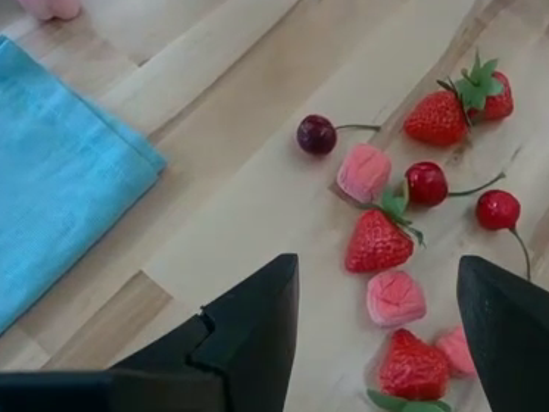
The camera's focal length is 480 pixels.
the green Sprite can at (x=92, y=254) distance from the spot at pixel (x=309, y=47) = can't see any green Sprite can
